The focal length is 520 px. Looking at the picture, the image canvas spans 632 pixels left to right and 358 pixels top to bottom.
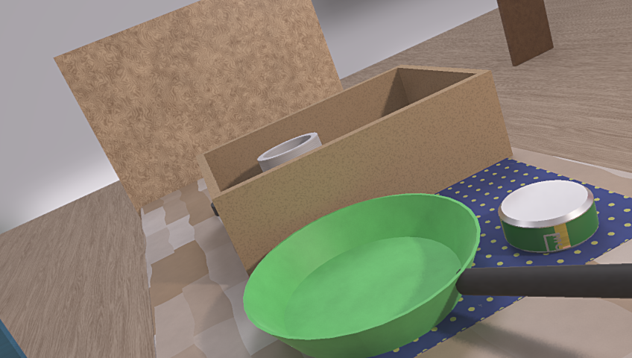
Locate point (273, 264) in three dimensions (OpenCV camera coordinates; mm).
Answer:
(-47, 95, 580)

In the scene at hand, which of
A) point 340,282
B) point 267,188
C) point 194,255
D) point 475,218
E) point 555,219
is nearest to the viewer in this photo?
point 555,219

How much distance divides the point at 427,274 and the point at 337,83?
0.801m

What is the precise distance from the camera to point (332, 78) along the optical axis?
1236 millimetres

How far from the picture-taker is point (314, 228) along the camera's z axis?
0.617m

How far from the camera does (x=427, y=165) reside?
0.662m

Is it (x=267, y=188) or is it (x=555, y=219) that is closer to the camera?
(x=555, y=219)

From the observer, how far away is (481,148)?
679 millimetres

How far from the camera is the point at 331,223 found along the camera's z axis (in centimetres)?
62.1

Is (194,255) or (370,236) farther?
(194,255)

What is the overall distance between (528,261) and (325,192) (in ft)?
0.806

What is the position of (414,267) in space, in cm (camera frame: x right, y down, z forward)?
(10.0, 9.0, 53.0)

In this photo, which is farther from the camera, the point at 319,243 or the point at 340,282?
the point at 319,243

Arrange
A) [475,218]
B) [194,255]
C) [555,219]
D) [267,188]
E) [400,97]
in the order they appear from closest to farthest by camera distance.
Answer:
[555,219]
[475,218]
[267,188]
[194,255]
[400,97]

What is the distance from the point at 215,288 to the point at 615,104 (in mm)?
2237

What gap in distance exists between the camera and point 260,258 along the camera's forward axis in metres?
0.626

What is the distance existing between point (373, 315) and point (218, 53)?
0.811m

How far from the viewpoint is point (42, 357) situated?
211.4cm

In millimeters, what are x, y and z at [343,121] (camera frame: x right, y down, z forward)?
(46, -96, 879)

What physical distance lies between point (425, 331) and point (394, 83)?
538mm

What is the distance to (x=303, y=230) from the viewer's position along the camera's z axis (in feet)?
2.015

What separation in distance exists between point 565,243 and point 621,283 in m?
0.147

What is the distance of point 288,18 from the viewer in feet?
3.843
